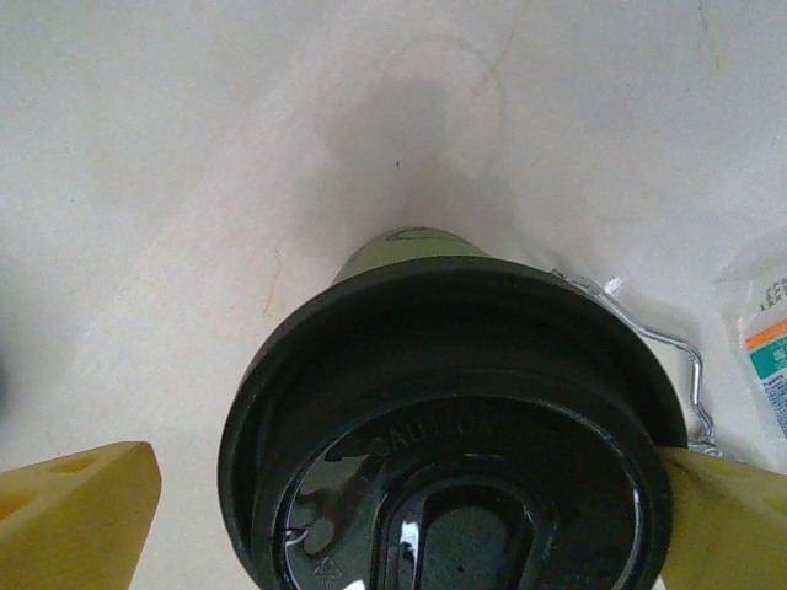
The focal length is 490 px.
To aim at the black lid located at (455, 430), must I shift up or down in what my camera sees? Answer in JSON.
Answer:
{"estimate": "up"}
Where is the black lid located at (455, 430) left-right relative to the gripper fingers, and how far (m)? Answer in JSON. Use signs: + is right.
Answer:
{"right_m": 0.009}
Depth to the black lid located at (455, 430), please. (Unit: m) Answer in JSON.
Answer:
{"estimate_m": 0.076}
